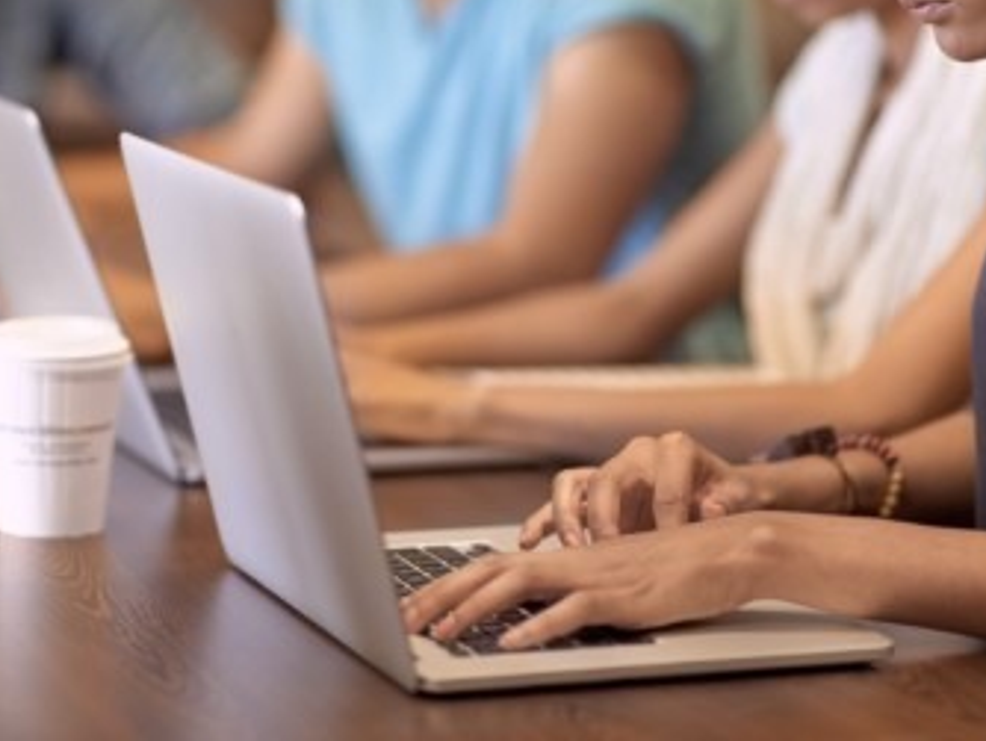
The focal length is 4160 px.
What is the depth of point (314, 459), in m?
2.123
